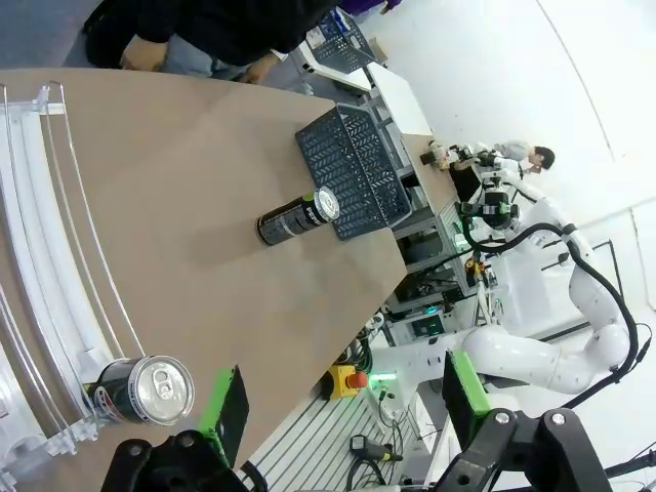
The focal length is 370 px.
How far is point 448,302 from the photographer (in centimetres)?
263.0

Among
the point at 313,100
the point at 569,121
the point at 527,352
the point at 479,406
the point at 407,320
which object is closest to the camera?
the point at 479,406

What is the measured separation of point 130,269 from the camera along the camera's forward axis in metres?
0.405

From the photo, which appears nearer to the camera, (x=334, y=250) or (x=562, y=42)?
(x=334, y=250)

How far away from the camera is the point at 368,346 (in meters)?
1.016

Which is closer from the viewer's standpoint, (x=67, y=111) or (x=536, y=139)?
(x=67, y=111)

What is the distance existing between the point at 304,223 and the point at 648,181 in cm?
408.2

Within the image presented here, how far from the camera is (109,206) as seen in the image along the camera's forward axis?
1.309ft

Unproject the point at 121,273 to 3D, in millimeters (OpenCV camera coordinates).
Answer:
(-244, 25, 392)

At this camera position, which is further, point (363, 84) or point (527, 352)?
point (363, 84)

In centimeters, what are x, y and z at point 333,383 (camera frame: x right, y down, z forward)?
(1.2, 32.0, 86.7)

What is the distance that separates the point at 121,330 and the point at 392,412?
0.851 meters

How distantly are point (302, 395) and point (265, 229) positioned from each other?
0.283 meters

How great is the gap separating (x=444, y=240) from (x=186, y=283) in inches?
82.39

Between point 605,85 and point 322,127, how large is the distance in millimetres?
3788

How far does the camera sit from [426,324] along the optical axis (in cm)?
270.1

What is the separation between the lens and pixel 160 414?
23.8 centimetres

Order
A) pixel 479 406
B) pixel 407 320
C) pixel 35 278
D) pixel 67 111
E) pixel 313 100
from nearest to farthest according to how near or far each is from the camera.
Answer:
pixel 479 406 → pixel 35 278 → pixel 67 111 → pixel 313 100 → pixel 407 320

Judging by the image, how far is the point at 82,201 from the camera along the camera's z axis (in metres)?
0.369

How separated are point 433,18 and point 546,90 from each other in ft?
4.761

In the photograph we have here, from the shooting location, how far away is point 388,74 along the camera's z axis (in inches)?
101.68

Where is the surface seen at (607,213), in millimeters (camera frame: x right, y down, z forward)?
(2907, -399, 3112)

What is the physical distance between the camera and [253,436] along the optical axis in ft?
1.553
